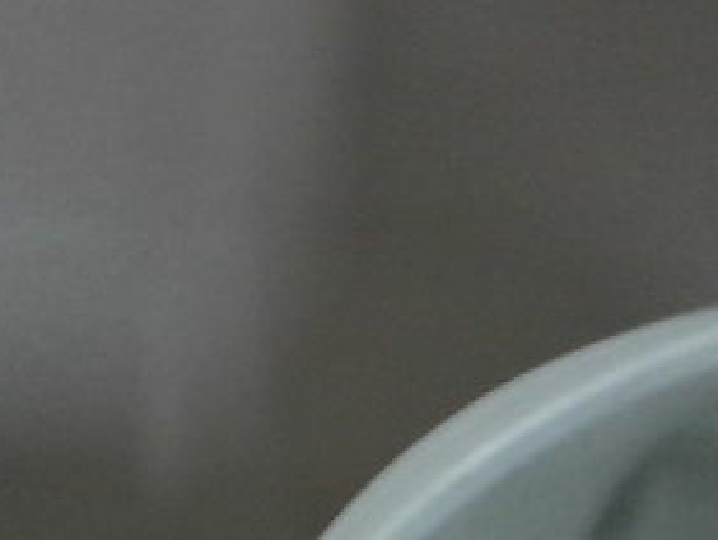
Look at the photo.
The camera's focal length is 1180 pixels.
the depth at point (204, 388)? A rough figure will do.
Depth: 17 cm.
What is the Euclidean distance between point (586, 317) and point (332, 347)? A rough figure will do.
Roughly 4 cm.
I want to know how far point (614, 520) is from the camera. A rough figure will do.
Approximately 17 cm.
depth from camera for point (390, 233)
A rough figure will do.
It's roughly 18 cm from the lens.
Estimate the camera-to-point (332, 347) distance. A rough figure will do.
18 cm, roughly.
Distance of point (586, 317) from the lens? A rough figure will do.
About 18 cm from the camera.
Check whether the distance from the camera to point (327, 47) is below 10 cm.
no
